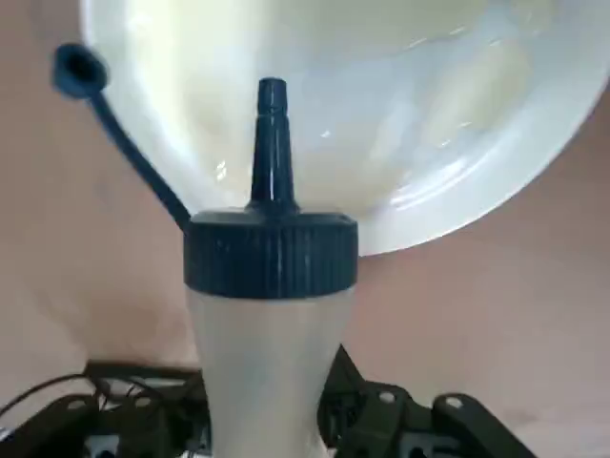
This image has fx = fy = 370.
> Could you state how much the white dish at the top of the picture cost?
The price of the dish cannot be determined from the photo.
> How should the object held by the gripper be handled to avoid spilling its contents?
It should be kept upright and gripped gently, since squeezing it could force any contents out through the open nozzle.
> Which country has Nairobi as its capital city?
Nairobi is the capital city of Kenya.
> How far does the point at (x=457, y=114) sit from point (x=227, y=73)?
about 99 mm
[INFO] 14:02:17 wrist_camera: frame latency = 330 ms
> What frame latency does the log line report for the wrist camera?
The log line reports a frame latency of 330 ms.
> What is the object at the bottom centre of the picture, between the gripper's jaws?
It is a translucent squeeze bottle with a dark blue nozzle cap.
